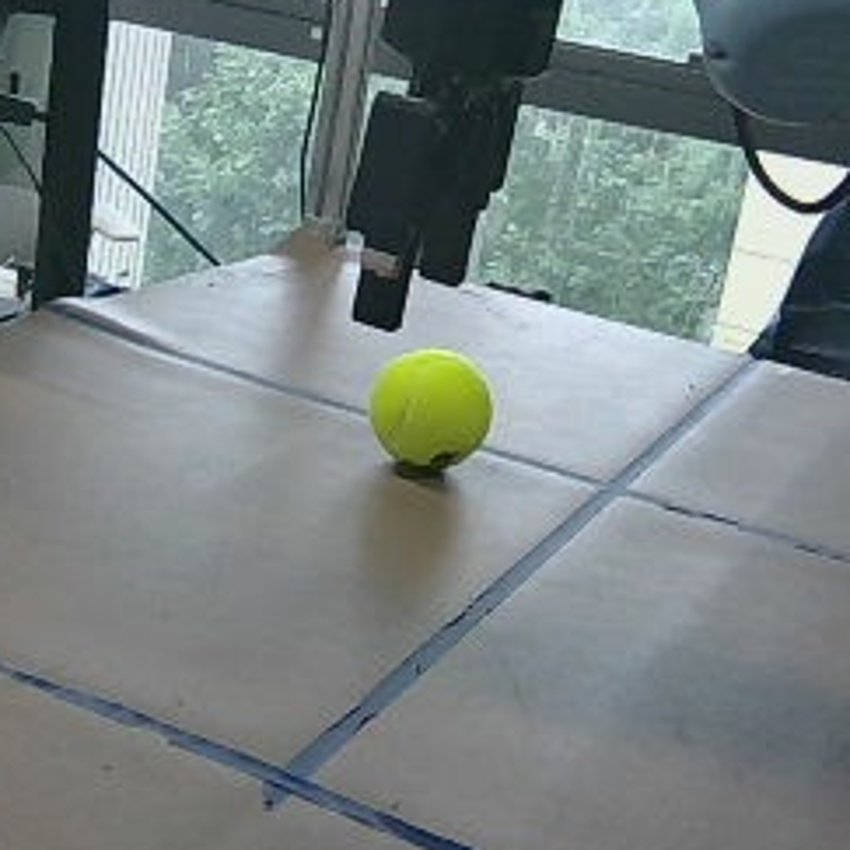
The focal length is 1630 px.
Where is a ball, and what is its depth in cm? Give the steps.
Position in the image: (428, 400)
Edges: (376, 435), (485, 380)
Size in pixels = √((485 − 376)² + (435 − 380)²) = 122 px
Physical size ≈ 6.7 cm
Depth = focal length × physical size / size in pixels = 1630 × 6.7 / 122 = 89.5 cm
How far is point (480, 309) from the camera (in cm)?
130.4
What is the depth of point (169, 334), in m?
1.090
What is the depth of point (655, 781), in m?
0.612
